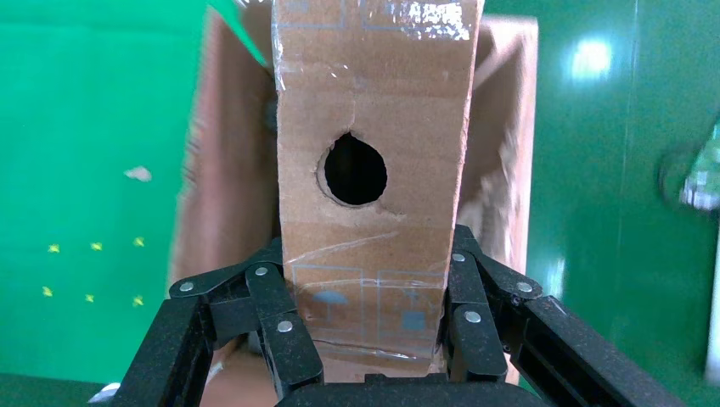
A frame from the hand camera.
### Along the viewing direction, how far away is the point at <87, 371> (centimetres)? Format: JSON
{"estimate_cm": 54}

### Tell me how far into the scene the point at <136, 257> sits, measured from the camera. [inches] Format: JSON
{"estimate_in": 21}

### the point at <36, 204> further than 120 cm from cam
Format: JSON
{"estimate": false}

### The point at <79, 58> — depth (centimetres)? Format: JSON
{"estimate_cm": 51}

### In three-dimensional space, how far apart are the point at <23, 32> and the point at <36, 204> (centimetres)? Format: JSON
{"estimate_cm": 24}

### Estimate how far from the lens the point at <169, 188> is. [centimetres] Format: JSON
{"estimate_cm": 52}

